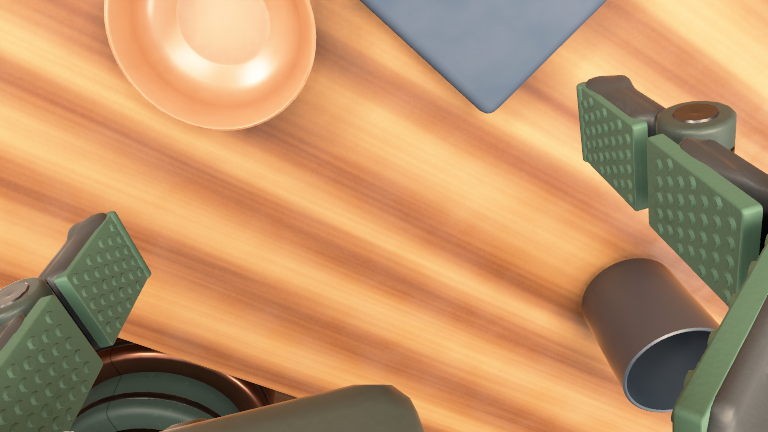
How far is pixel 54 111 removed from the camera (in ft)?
1.296

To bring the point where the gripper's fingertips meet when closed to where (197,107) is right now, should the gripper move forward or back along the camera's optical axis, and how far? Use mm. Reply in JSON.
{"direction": "forward", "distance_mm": 197}

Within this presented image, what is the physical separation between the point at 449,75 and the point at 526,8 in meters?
0.062

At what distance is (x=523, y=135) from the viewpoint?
0.429m

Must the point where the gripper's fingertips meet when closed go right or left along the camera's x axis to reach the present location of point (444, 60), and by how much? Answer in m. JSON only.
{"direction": "right", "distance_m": 0.049}

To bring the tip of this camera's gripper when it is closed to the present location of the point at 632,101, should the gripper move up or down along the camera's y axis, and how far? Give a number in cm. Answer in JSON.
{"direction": "up", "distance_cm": 1.8}

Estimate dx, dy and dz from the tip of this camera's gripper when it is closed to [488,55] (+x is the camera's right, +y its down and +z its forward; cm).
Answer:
(7.7, -9.4, 19.7)

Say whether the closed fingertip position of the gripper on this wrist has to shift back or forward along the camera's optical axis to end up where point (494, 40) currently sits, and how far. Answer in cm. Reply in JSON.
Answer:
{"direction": "forward", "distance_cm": 19.2}

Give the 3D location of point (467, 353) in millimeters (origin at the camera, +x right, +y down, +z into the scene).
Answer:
(78, 129, 537)

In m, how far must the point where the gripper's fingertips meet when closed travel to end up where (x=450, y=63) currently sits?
0.223

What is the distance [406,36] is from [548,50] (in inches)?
3.66

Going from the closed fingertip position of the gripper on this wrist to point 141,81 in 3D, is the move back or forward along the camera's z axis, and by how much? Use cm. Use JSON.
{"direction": "forward", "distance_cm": 17.7}

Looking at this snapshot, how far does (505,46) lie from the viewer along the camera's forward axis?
366mm

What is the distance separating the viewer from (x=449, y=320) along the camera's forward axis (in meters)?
0.515

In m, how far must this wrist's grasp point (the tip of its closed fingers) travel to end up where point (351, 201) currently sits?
0.275

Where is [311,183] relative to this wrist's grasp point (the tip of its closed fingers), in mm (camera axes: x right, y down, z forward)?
(-45, -15, 265)

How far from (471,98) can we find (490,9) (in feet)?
0.190

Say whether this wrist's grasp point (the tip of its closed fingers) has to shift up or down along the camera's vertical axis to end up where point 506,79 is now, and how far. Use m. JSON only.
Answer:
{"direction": "up", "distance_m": 0.080}

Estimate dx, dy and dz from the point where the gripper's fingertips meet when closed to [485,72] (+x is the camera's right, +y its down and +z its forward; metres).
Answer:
(0.076, -0.084, 0.202)

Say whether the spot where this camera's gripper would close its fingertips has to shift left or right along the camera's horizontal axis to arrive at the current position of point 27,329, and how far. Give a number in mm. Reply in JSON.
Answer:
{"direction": "left", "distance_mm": 68}
